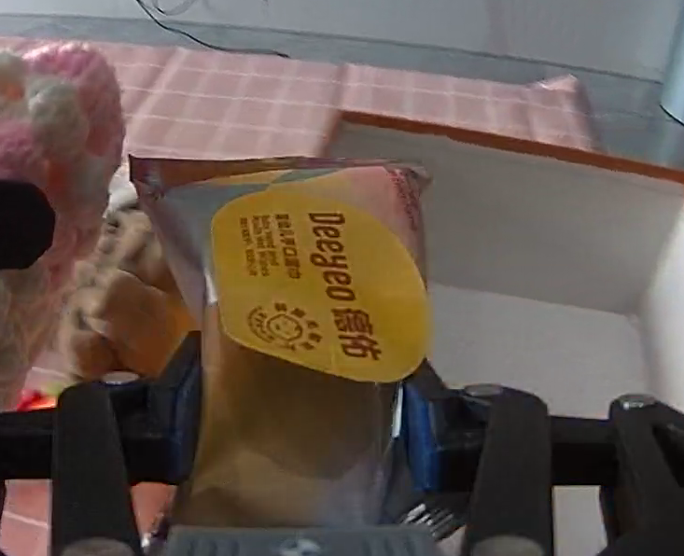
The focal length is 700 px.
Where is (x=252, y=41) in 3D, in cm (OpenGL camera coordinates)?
(-20.9, 55.1, -156.4)

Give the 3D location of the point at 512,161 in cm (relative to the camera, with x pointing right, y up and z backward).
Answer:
(9.2, 6.1, -36.4)

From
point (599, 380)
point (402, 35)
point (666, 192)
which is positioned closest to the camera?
point (666, 192)

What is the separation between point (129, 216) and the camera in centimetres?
38.6

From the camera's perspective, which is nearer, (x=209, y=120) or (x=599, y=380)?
(x=599, y=380)

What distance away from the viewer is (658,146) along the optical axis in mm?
1360

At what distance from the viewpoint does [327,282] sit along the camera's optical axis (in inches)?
5.73

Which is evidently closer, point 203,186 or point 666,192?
point 203,186

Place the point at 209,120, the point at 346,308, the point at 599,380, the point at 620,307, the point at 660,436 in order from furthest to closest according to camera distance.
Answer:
the point at 209,120 > the point at 620,307 > the point at 599,380 > the point at 346,308 > the point at 660,436

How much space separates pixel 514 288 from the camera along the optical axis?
423 mm

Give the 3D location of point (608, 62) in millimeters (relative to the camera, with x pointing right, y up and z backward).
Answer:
(648, 499, -1540)

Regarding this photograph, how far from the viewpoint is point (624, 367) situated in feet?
1.28

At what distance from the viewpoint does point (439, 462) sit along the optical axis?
106mm

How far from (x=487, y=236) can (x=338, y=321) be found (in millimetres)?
277

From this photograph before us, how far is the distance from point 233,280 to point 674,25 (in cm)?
164.3

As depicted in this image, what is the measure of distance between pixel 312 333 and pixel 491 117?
0.50 metres

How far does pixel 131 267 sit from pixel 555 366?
242mm

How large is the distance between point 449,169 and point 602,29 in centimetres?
134.1

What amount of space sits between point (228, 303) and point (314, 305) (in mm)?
17

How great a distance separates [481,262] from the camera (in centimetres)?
41.5

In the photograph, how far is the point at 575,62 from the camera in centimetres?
155.2

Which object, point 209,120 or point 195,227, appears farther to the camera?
point 209,120

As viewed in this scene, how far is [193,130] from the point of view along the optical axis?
547 millimetres
